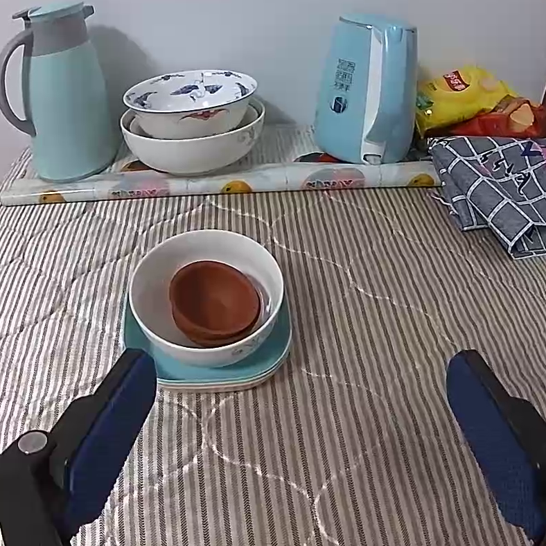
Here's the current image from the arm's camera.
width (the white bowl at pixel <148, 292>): 5 inches
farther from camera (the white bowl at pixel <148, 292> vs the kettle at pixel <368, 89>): the kettle
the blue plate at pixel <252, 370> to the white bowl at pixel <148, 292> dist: 4 inches
